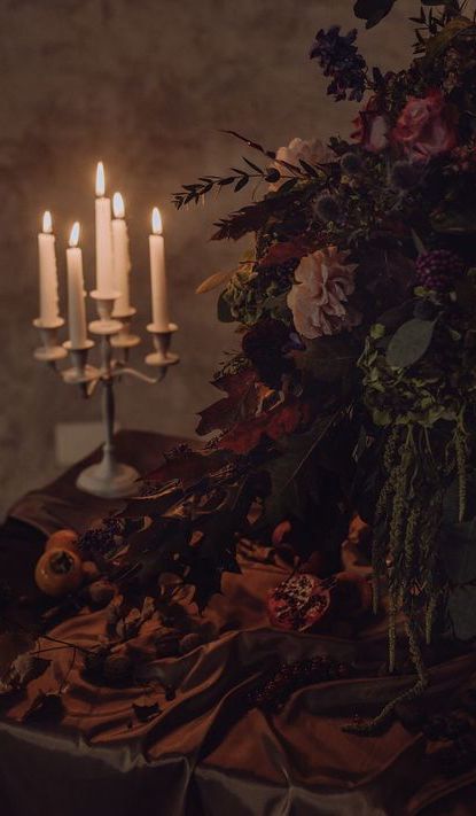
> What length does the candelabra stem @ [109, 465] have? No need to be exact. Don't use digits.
twenty centimetres
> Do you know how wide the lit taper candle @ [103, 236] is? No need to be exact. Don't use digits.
two centimetres
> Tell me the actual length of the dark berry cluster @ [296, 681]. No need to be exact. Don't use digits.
nine centimetres
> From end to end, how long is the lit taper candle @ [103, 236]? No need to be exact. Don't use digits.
eighteen centimetres
